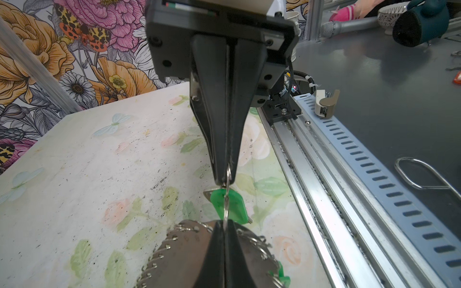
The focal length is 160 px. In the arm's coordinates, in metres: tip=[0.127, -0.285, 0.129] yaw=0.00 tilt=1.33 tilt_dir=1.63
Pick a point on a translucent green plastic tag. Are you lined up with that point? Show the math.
Translucent green plastic tag: at (237, 211)
Where the gripper would land, going straight down: (251, 279)
Gap right in the picture ~ 0.009 m (as if seen from straight overhead; perspective puts the point's pixel left of the landing spot)
Gap up in the picture ~ 0.012 m
Picture right, in the arm's axes = (cos(yaw), sin(yaw)) = (cos(0.00), sin(0.00)) = (1.000, 0.000)
Picture up, in the arm's axes = (-sin(yaw), cos(yaw)) = (0.000, 1.000)
Move = gap right * picture right + gap up * picture up = 0.009 * (1.000, 0.000) + 0.012 * (0.000, 1.000) = (0.009, 0.012) m
Target = tip + move = (0.127, -0.285) + (0.009, 0.012) = (0.136, -0.273) m
Distance to move = sqrt(0.009**2 + 0.012**2) = 0.015 m
Lined up (within 0.02 m)? 0.015 < 0.02, so yes
